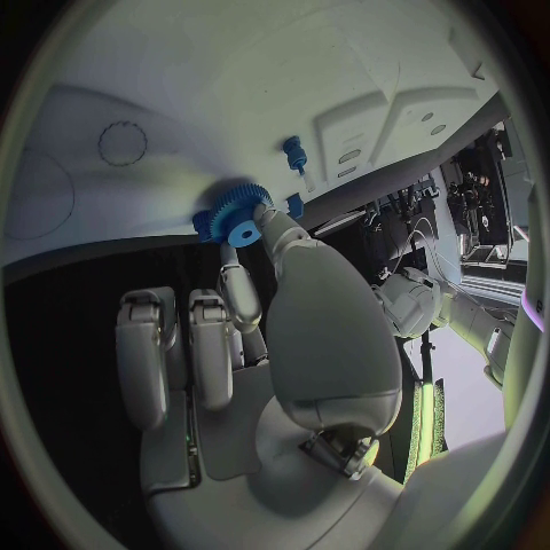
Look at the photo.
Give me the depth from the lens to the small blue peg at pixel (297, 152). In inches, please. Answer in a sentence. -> The small blue peg at pixel (297, 152) appears at a camera distance of 3.6 in.
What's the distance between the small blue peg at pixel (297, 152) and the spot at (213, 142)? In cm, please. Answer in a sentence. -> The distance separating the small blue peg at pixel (297, 152) and the spot at (213, 142) is roughly 5.6 cm.
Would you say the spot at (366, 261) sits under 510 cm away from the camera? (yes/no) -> Yes.
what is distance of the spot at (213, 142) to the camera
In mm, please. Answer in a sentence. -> Looking through the camera, the spot at (213, 142) is about 68 mm away.
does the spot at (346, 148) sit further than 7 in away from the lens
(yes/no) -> No.
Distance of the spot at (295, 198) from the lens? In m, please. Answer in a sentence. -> The z-distance from the camera to the spot at (295, 198) is 0.194 m.
